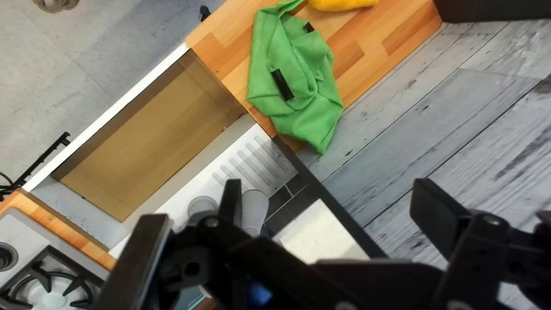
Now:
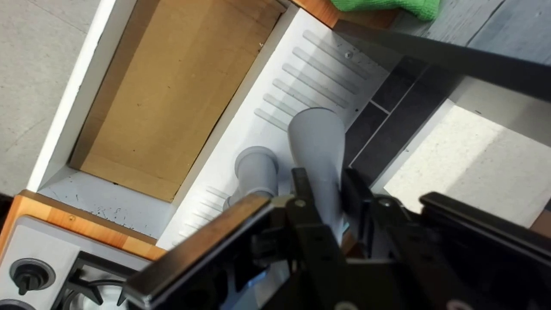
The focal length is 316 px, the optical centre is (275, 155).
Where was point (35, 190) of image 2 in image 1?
[29, 190]
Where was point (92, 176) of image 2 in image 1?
[67, 188]
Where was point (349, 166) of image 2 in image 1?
[265, 221]
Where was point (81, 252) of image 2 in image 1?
[49, 246]
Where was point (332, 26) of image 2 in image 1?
[272, 137]
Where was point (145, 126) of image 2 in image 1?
[124, 161]
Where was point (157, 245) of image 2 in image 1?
[109, 253]
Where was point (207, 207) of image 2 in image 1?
hidden
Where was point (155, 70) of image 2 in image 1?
[147, 125]
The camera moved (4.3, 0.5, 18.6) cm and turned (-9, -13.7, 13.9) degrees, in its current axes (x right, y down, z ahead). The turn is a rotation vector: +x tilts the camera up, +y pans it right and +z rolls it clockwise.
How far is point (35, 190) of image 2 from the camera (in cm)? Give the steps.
In image 1: (29, 190)
Lens distortion: small
With the camera's turn undone = (29, 190) rotated by (9, 13.7, -13.9) degrees = (142, 180)
Disparity in x = 142 - 35 = 107 px
Pixels from centre = 142 - 275 = -133 px
Depth = (focal length · move right - pixels from centre · move ahead) / disparity = (316 · 4.3 - (-133) · 18.6) / 107 = (1358.8 - (-2473.8)) / 107 = 3832.6 / 107 = 35.8 cm
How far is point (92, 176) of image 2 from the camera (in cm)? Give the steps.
In image 1: (67, 188)
Lens distortion: small
With the camera's turn undone = (67, 188) rotated by (9, 13.7, -13.9) degrees = (170, 172)
Disparity in x = 170 - 92 = 78 px
Pixels from centre = 170 - 275 = -105 px
Depth = (focal length · move right - pixels from centre · move ahead) / disparity = (316 · 4.3 - (-105) · 18.6) / 78 = (1358.8 - (-1953)) / 78 = 3311.8 / 78 = 42.5 cm
